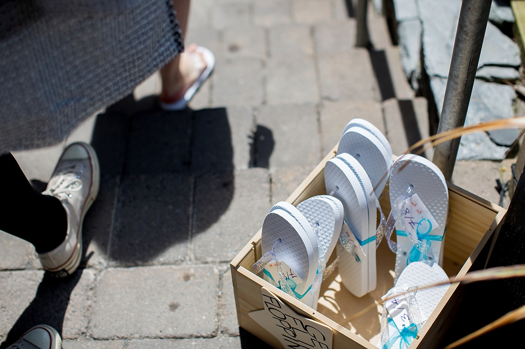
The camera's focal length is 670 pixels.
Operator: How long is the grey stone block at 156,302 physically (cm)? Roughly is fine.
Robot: 21cm
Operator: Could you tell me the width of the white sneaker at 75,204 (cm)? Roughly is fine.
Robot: 9cm
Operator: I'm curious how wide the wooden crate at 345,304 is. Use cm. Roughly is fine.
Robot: 33cm
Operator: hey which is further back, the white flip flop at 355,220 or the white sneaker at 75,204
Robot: the white sneaker
